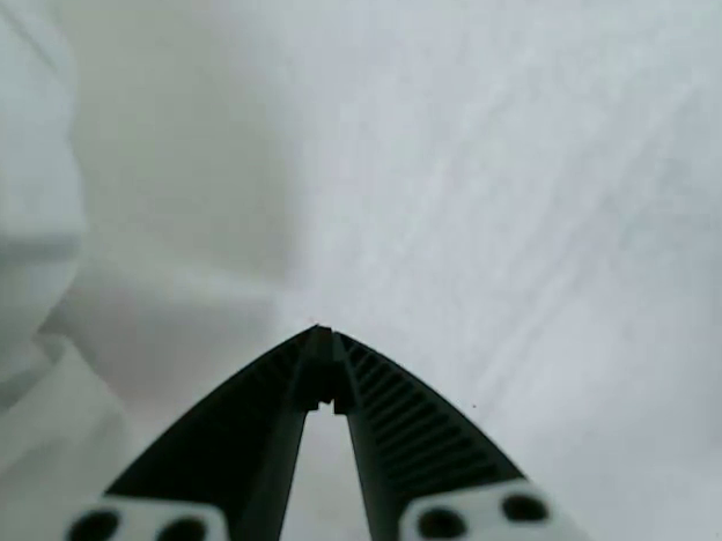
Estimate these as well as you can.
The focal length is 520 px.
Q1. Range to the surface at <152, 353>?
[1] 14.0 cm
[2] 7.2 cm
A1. [1] 14.0 cm

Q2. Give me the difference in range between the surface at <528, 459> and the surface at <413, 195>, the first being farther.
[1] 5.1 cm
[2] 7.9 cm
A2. [1] 5.1 cm

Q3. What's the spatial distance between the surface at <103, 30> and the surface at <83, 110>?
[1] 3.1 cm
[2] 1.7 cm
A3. [2] 1.7 cm

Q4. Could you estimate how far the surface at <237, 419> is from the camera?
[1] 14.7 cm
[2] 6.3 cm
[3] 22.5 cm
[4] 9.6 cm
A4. [4] 9.6 cm

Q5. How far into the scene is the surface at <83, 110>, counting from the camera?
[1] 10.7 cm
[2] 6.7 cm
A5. [1] 10.7 cm

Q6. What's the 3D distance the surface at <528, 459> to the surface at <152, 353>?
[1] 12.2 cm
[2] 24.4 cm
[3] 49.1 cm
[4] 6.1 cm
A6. [1] 12.2 cm

